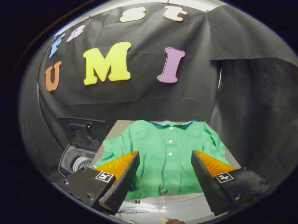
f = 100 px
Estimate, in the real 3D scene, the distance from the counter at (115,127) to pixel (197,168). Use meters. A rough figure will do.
0.33

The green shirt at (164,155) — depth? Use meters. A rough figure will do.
0.19

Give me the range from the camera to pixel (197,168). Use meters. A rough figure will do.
0.10

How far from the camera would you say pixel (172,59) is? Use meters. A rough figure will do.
0.55

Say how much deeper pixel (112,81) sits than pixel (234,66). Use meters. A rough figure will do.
0.26

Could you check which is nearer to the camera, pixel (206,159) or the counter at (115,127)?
pixel (206,159)

